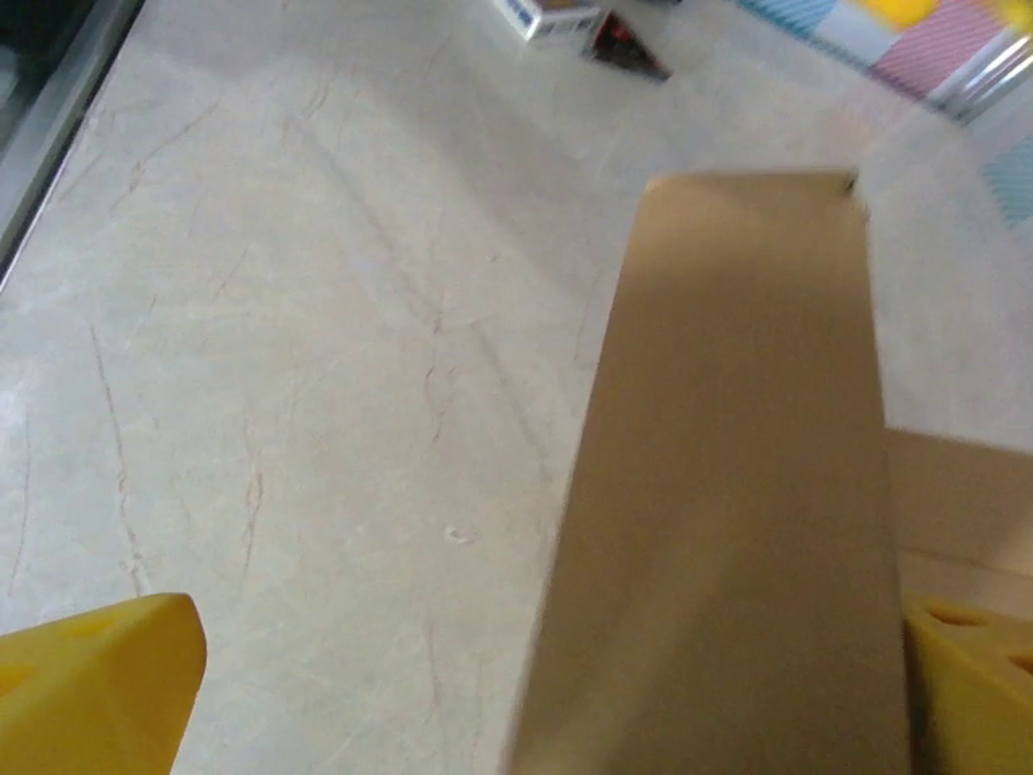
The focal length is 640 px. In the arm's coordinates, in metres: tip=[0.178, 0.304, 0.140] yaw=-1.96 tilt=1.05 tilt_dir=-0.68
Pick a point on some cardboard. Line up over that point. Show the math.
Cardboard: at (719, 628)
Where the gripper would land: (519, 628)
Error right in the image ≈ 0.016 m
Error up in the image ≈ -0.003 m
Image right, in the arm's axes = (cos(yaw), sin(yaw)) = (cos(-1.96), sin(-1.96)) = (-0.379, -0.925)
Image up, in the arm's axes = (-sin(yaw), cos(yaw)) = (0.925, -0.379)
Move = error right * image right + error up * image up = 0.016 * (-0.379, -0.925) + (-0.003) * (0.925, -0.379) = (-0.009, -0.014) m
New position = tip + move = (0.178, 0.304) + (-0.009, -0.014) = (0.169, 0.290) m
Length of the move = sqrt((-0.009)^2 + (-0.014)^2) = 0.017 m
Lined up before the move (within 0.02 m)? 0.017 < 0.02, so yes
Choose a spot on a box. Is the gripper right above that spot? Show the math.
Box: at (543, 25)
Where the gripper would land: (519, 628)
Error right in the image ≈ 0.075 m
Error up in the image ≈ 0.380 m
Image right, in the arm's axes = (cos(yaw), sin(yaw)) = (cos(-1.96), sin(-1.96)) = (-0.379, -0.925)
Image up, in the arm's axes = (-sin(yaw), cos(yaw)) = (0.925, -0.379)
Move = error right * image right + error up * image up = 0.075 * (-0.379, -0.925) + 0.380 * (0.925, -0.379) = (0.323, -0.213) m
New position = tip + move = (0.178, 0.304) + (0.323, -0.213) = (0.501, 0.091) m
Length of the move = sqrt(0.323^2 + (-0.213)^2) = 0.387 m
Lined up (within 0.02 m)? 0.387 >= 0.02, so no
